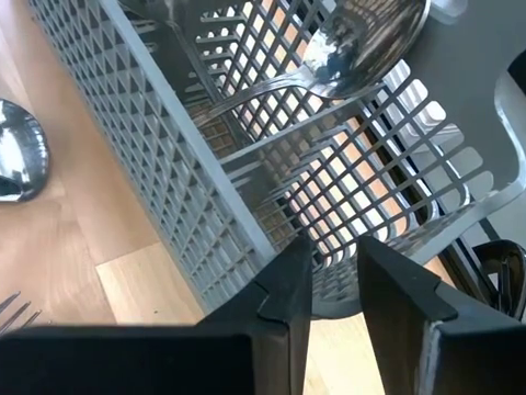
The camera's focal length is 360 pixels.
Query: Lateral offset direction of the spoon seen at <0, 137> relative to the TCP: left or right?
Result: Left.
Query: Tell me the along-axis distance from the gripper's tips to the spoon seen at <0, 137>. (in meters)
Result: 0.103 meters.
